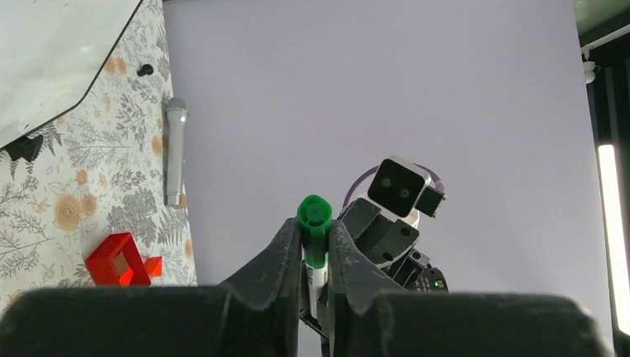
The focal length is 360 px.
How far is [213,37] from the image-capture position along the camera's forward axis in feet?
2.765

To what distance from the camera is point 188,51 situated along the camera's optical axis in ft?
2.772

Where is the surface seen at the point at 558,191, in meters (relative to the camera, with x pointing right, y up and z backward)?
(0.568, -0.030, -0.821)

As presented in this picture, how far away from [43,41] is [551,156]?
938 millimetres

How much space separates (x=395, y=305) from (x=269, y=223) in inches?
32.61

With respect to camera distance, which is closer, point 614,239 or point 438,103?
point 438,103

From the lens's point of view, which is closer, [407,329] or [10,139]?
[407,329]

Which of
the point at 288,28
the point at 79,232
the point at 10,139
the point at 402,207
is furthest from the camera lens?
the point at 288,28

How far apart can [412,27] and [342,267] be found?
85.6 centimetres

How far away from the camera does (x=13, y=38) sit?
0.781 ft

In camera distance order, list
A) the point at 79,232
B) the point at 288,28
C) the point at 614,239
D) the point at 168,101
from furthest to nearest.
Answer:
the point at 614,239 > the point at 288,28 > the point at 168,101 > the point at 79,232

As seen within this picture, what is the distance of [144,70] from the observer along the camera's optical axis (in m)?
0.677

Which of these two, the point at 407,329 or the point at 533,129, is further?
the point at 533,129

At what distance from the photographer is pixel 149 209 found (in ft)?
2.123

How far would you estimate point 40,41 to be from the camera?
0.887 ft

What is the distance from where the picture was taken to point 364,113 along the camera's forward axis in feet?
2.735

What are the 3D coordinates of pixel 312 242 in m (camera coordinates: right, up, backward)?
(-0.001, -0.023, -0.129)

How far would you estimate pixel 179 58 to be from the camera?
845 millimetres

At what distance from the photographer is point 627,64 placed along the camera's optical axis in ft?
5.861

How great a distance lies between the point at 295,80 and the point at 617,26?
173.0cm

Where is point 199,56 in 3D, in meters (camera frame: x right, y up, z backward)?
(-0.273, 0.290, -0.844)

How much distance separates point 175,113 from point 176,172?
127 mm

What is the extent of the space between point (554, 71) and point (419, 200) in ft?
2.447
